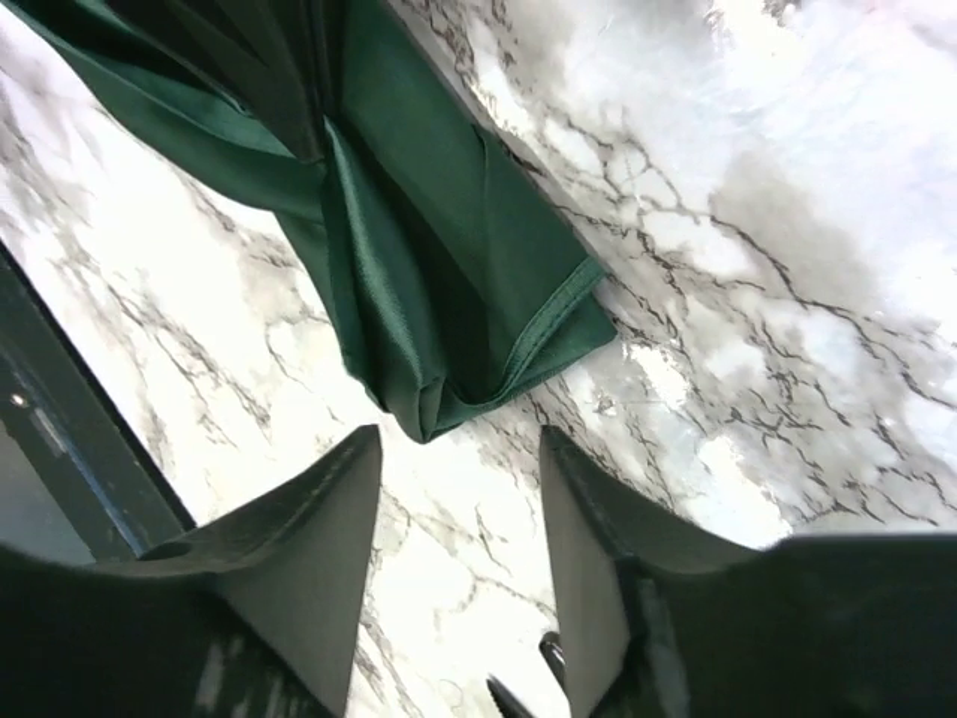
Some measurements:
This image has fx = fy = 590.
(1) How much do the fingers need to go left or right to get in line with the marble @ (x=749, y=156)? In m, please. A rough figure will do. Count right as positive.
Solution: 0.08
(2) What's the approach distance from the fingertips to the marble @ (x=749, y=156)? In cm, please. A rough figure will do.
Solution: 7
